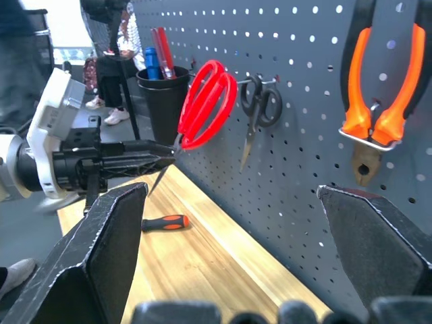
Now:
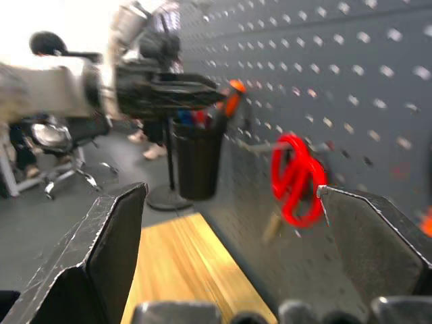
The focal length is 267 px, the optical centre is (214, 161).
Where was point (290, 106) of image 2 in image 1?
[244, 49]
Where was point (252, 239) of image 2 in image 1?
[223, 175]
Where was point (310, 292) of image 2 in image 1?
[273, 205]
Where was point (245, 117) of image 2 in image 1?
hidden
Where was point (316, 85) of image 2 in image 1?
[264, 27]
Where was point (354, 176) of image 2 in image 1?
[298, 102]
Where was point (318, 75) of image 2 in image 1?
[265, 18]
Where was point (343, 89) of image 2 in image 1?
[286, 29]
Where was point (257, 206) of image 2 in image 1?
[224, 144]
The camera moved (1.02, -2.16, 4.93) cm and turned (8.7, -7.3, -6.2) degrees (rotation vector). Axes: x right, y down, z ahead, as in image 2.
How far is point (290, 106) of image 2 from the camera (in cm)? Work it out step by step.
In image 1: (244, 49)
Lens distortion: small
With the camera's turn undone = (244, 49) rotated by (-8.7, 7.3, 6.2) degrees = (286, 98)
Parallax in y = 98 − 106 = -8 px, too small to triangulate
Depth ≈ 28.6 cm
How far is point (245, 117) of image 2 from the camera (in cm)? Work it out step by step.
In image 1: hidden, so can't triangulate
Depth ≈ 38.0 cm
